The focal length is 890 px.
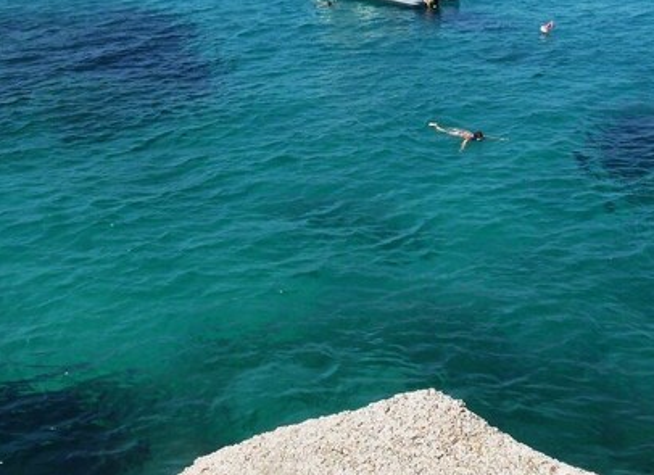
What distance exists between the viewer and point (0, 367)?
2322 cm

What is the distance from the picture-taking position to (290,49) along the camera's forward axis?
48.3 m

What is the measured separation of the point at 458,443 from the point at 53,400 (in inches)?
394

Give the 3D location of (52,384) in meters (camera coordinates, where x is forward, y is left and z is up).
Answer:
(22.68, 6.69, -3.56)

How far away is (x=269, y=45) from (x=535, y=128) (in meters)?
18.1

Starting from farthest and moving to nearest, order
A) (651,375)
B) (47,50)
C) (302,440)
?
(47,50)
(651,375)
(302,440)

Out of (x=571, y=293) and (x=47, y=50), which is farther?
(x=47, y=50)

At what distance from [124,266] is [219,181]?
20.9 feet

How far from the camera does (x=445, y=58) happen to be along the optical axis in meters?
46.1

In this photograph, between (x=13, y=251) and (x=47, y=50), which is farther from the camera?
(x=47, y=50)

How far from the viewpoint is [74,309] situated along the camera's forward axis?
2533 cm

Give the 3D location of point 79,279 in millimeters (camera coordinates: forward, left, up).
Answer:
(26715, 7157, -1188)

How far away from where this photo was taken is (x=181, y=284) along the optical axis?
2637 centimetres

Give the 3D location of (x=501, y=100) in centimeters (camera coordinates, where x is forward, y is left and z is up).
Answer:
(3986, -793, 621)

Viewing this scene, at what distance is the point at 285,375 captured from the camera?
22704 millimetres

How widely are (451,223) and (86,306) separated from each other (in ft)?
38.2

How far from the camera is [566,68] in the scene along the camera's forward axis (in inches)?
1716

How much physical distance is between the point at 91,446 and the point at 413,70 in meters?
28.8

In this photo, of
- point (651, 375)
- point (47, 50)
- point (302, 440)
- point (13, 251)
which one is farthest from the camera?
point (47, 50)

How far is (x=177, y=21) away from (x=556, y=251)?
3320cm

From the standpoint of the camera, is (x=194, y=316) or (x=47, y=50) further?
(x=47, y=50)

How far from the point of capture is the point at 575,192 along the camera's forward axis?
101ft

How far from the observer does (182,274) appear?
88.0ft
